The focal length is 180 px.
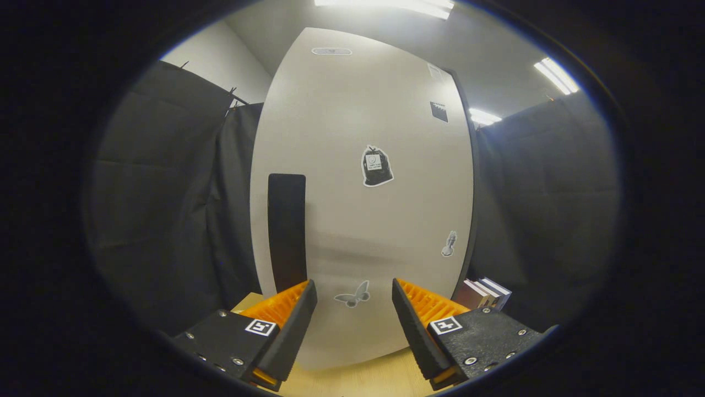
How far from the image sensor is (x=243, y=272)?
2.391 feet

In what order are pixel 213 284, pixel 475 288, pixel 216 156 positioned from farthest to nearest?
pixel 216 156, pixel 213 284, pixel 475 288

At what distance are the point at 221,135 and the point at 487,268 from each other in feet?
6.207

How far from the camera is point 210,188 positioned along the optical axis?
70.6cm

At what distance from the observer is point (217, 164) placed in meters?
0.741

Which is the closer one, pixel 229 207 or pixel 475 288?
pixel 475 288

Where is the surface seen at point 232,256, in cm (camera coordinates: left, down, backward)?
(62.3, 28.9, -71.5)

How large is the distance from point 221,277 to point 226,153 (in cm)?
76.7

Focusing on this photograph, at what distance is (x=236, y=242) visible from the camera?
738 millimetres

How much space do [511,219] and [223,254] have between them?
62.67 inches

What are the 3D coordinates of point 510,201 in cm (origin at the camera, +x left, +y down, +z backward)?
(-92.0, -2.9, -78.3)

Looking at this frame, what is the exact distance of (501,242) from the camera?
812 mm

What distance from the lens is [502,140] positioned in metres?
0.824

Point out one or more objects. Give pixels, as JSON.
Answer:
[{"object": "closed cabinet door", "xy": [363, 209]}]

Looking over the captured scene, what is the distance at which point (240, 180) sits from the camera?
79.3cm

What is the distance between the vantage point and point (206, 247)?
634mm

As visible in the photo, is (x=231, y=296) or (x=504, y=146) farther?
(x=504, y=146)

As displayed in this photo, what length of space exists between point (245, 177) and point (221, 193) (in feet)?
0.548
